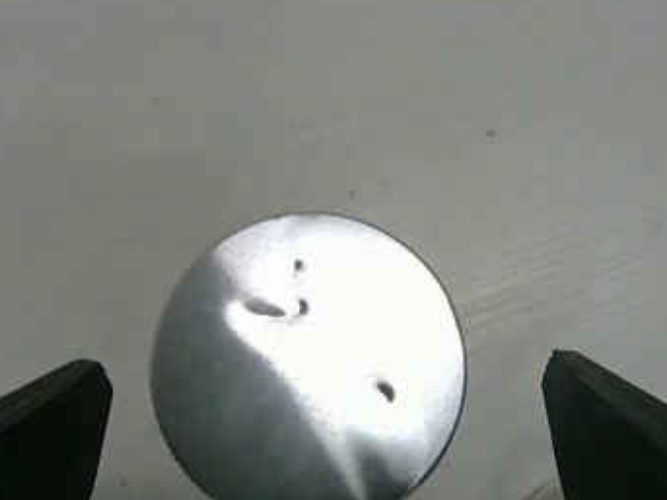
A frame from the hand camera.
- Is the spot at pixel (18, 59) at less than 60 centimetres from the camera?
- Yep
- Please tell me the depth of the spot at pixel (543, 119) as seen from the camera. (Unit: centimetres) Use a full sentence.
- Along the camera's viewing axis, the spot at pixel (543, 119) is 30.9 centimetres out.
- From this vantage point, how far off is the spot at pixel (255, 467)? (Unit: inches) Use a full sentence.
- The z-distance from the camera to the spot at pixel (255, 467) is 5.2 inches.
